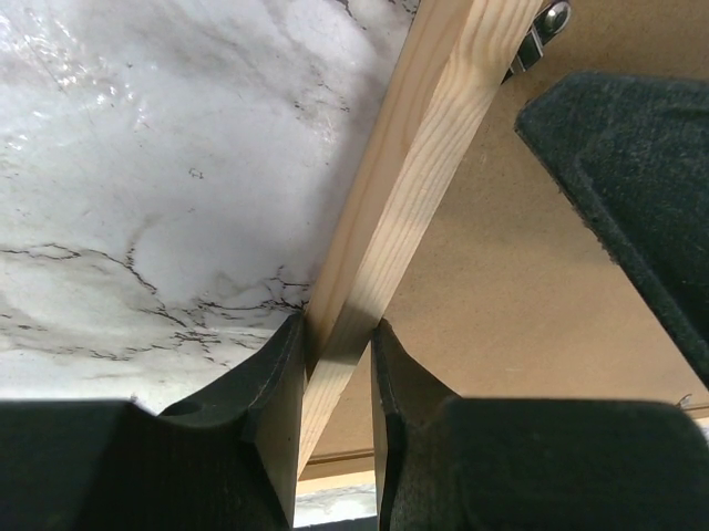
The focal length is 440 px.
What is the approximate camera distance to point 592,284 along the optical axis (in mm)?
176

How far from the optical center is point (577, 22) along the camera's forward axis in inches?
3.83

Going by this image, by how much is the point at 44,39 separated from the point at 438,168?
0.08 meters

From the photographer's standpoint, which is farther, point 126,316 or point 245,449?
point 126,316

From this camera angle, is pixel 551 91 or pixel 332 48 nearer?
pixel 551 91

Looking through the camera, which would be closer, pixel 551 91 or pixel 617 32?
pixel 551 91

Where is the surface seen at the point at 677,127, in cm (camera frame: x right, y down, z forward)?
(4.5, -2.0, 6.0)

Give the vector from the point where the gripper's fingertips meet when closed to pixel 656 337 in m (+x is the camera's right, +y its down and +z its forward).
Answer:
(0.168, 0.017, 0.083)

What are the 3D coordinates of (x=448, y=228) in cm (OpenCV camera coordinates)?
(2.7, -1.3, 13.2)

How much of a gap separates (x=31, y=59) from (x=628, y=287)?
212mm

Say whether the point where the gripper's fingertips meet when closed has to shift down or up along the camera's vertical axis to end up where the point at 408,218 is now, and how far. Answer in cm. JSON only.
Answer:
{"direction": "up", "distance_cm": 3.2}

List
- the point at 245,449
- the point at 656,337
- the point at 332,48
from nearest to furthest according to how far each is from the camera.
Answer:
the point at 245,449, the point at 332,48, the point at 656,337

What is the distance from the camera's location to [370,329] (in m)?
0.13

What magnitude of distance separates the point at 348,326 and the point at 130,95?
79mm

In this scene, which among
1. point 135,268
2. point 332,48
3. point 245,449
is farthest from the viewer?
point 135,268

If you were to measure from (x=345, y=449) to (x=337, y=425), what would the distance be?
0.091 ft

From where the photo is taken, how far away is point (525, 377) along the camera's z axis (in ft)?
0.71

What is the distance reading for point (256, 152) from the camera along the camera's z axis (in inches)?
4.08

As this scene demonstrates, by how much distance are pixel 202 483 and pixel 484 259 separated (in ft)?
0.38

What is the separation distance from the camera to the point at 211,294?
130mm

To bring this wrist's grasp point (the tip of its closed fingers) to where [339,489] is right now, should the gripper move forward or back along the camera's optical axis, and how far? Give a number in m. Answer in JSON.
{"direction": "forward", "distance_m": 0.118}

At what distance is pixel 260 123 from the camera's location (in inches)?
3.90

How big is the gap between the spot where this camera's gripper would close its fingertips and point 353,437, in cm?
8.3

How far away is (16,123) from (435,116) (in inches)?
3.32

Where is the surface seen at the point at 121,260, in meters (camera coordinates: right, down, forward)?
(-0.062, -0.003, 0.113)

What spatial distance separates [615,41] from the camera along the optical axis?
0.10m

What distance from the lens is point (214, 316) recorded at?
0.14 metres
